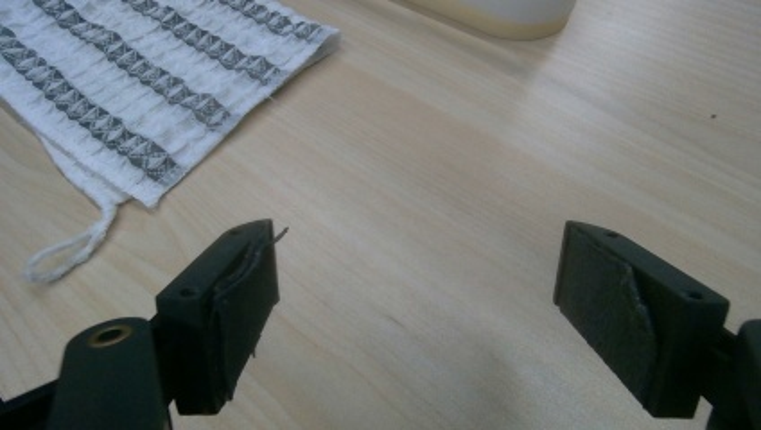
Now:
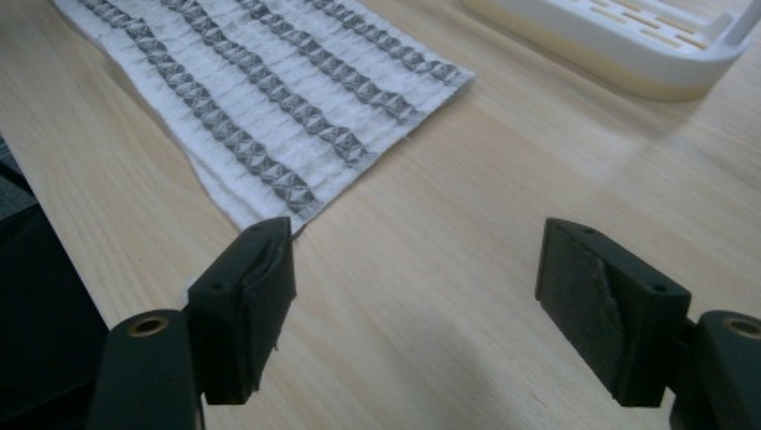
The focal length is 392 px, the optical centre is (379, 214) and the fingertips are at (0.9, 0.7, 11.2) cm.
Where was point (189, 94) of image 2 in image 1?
[40, 77]
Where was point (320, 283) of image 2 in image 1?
[182, 243]
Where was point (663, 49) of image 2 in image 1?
out of view
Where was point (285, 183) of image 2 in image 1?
[141, 152]
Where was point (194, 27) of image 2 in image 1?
[46, 11]
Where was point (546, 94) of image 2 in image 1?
[412, 43]
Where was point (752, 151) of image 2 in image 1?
[608, 80]
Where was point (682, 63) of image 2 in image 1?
out of view
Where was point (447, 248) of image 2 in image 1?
[311, 194]
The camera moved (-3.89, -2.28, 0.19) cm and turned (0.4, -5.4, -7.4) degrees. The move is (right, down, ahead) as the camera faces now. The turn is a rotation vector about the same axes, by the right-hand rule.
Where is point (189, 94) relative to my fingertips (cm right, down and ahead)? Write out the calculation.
In image 1: (40, 77)
Lens distortion: small
Without the rotation = (40, 77) rotated by (-0.4, 5.4, 7.4) degrees = (119, 52)
Disparity in x = 119 − 189 = -70 px
Pixels from centre = 119 − 379 = -260 px
Depth = (focal length × move right − pixels from centre × move ahead) / disparity = (392 × (-3.89) − (-260) × 0.19) / (-70) = (-1524.88 − (-49.4)) / (-70) = -1475.48 / (-70) = 21.1 cm
Right of the camera = (x − centre x) × depth / focal length = (189 − 379) × 21.1 / 392 = -10.2 cm
Down from the camera = (y − centre y) × depth / focal length = (94 − 214) × 21.1 / 392 = -6.5 cm
From the fingertips = (right, down, depth) − fingertips = (-10.2, -6.5, 21.1) − (0.9, 0.7, 11.2) = (-11.1, -7.2, 9.9) cm
Between the fingers? no
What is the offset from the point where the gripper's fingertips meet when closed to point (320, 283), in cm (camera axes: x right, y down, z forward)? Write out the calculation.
In image 1: (182, 243)
Lens distortion: small
Without the rotation = (182, 243) rotated by (-0.4, 5.4, 7.4) degrees = (224, 222)
Disparity in x = 224 − 320 = -96 px
Pixels from centre = 224 − 379 = -155 px
Depth = (focal length × move right − pixels from centre × move ahead) / disparity = (392 × (-3.89) − (-155) × 0.19) / (-96) = (-1524.88 − (-29.45)) / (-96) = -1495.43 / (-96) = 15.6 cm
Right of the camera = (x − centre x) × depth / focal length = (320 − 379) × 15.6 / 392 = -2.3 cm
Down from the camera = (y − centre y) × depth / focal length = (283 − 214) × 15.6 / 392 = 2.7 cm
From the fingertips = (right, down, depth) − fingertips = (-2.3, 2.7, 15.6) − (0.9, 0.7, 11.2) = (-3.2, 2.0, 4.4) cm
Between the fingers? no
